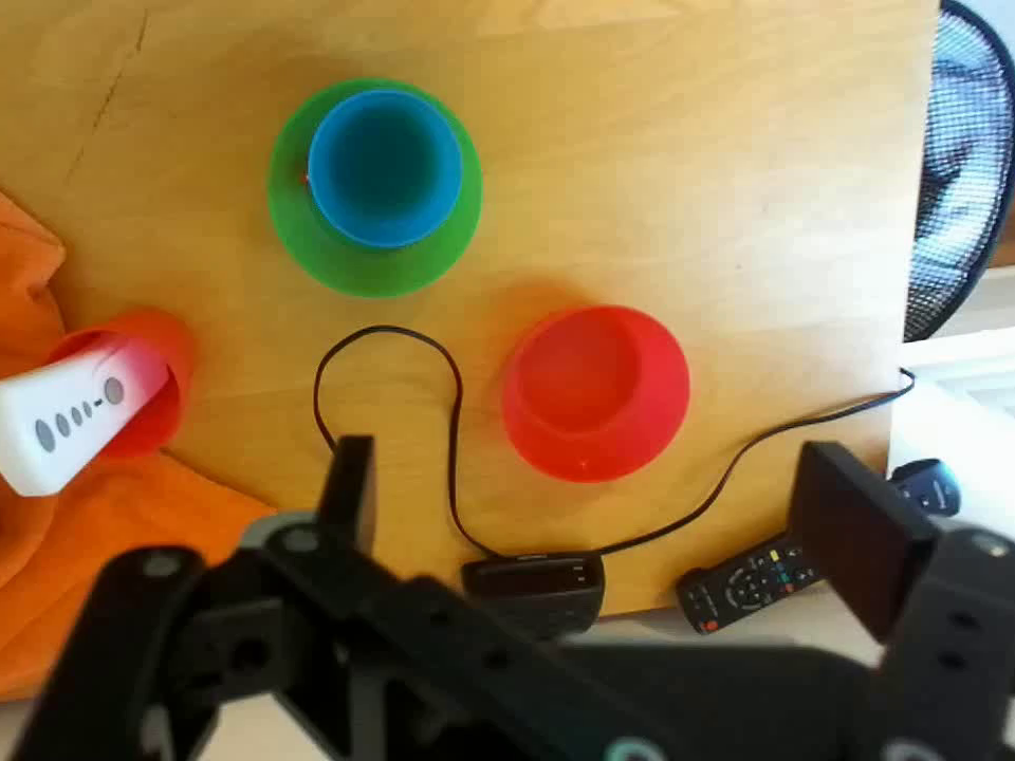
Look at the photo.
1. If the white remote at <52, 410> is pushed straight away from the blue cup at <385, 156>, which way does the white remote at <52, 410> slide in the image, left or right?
Left.
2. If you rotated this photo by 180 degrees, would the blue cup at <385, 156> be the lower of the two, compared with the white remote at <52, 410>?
Yes.
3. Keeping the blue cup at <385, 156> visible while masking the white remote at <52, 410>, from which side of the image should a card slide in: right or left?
Left.
